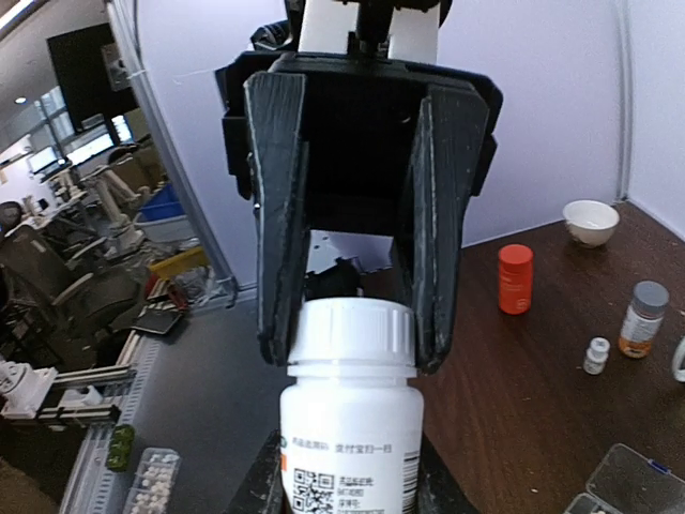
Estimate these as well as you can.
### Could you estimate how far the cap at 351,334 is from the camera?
6.9 centimeters, roughly.

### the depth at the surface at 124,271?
I'd estimate 179.6 centimeters.

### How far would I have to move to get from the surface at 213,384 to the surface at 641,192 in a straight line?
roughly 104.4 centimeters

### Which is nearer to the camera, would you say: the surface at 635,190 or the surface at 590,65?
The surface at 590,65 is the nearer one.

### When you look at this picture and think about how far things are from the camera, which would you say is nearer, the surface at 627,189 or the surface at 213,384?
It's the surface at 213,384.

